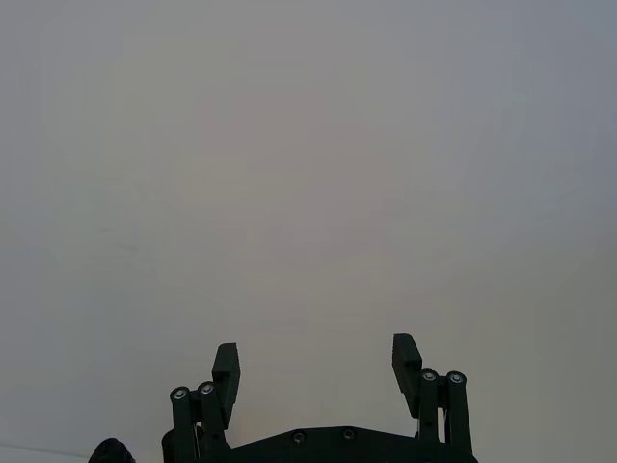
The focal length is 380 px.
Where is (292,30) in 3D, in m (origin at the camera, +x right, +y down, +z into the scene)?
(-0.014, -0.218, 0.408)

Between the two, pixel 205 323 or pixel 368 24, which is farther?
pixel 205 323

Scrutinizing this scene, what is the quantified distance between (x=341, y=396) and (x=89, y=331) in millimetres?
377

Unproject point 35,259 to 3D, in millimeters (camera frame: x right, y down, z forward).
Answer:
(-396, 41, 551)

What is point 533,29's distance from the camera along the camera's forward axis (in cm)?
35.5

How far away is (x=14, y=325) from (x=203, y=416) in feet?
2.01

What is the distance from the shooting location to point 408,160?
16.15 inches

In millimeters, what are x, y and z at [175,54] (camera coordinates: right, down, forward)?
(-153, -210, 446)

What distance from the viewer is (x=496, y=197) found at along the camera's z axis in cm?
39.7

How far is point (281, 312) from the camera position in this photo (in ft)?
1.59

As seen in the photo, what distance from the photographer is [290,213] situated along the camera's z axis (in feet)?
1.49

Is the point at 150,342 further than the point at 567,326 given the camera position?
Yes

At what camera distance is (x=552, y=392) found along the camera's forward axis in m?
0.43

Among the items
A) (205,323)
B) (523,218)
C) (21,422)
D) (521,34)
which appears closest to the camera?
(521,34)

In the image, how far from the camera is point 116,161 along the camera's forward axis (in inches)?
19.47

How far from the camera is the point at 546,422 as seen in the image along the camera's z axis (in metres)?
0.44

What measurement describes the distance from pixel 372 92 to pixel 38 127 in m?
0.45

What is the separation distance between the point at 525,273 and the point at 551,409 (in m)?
0.17

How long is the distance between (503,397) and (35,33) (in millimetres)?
733

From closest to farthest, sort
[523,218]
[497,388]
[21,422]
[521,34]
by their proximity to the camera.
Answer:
[521,34] → [523,218] → [497,388] → [21,422]

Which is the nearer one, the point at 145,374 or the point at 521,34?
the point at 521,34

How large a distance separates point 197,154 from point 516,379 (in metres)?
0.46

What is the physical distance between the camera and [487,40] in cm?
36.7
